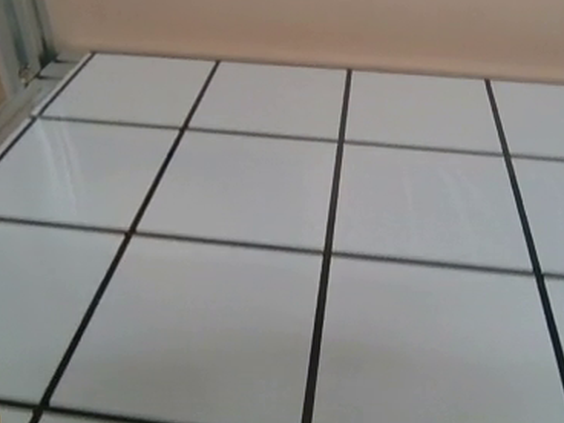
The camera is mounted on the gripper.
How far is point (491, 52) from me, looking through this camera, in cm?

46.2

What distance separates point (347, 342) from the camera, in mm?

254

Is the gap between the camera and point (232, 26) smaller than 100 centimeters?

Yep

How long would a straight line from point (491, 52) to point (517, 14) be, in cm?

3.4

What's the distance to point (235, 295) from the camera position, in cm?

27.5

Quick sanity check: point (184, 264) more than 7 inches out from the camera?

Yep

